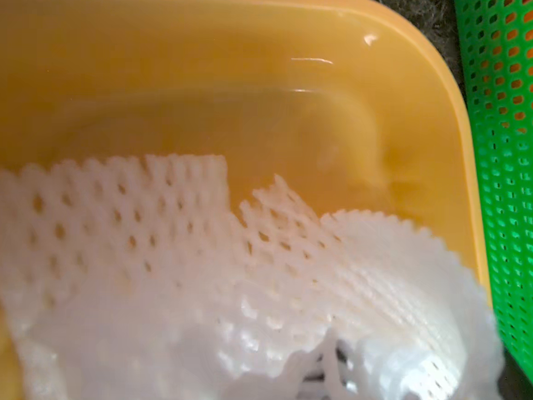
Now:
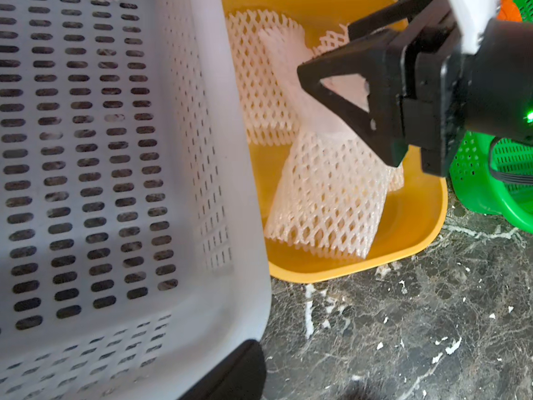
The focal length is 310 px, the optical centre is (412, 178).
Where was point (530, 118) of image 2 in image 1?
moved
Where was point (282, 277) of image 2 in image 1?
out of view
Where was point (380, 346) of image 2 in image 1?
out of view
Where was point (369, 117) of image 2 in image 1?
out of view
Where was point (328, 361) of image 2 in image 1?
out of view
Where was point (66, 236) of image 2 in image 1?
out of view
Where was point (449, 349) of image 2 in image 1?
out of view
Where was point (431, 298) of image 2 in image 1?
out of view
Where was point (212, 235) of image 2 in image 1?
out of view
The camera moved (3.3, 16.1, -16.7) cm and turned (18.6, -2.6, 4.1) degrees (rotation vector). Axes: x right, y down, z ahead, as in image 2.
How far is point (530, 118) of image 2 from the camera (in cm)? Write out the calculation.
Match in image 1: it moved, so can't triangulate
Depth by eye ≈ 14.5 cm
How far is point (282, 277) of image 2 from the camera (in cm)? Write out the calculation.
Match in image 1: out of view, so can't triangulate
Depth by eye ≈ 18.9 cm
